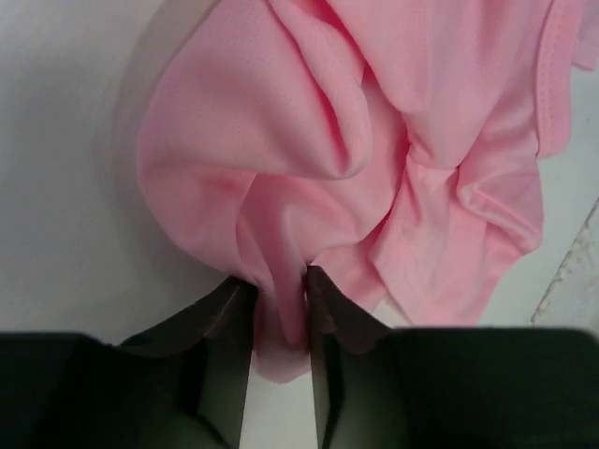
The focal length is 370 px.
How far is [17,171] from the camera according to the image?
0.328 feet

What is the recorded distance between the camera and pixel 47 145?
102mm

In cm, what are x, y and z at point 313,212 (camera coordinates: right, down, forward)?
(0.6, -0.6, 13.3)

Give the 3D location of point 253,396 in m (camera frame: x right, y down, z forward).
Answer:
(-0.020, 0.078, 0.170)

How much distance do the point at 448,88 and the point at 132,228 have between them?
121mm

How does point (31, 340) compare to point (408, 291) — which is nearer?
point (31, 340)

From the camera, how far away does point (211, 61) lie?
96 mm

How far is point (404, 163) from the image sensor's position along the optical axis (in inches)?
6.17

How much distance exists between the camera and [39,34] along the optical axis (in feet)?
0.311

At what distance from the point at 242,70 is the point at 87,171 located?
0.185ft

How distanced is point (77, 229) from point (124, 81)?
0.047 m

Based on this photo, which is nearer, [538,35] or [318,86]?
[318,86]

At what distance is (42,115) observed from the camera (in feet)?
0.327

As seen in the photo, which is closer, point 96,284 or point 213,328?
point 213,328

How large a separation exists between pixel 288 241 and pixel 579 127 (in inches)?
11.17

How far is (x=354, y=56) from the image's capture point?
109mm

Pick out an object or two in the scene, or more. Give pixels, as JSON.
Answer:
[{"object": "pink t-shirt", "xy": [374, 140]}]

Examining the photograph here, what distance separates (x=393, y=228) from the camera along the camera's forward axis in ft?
0.517
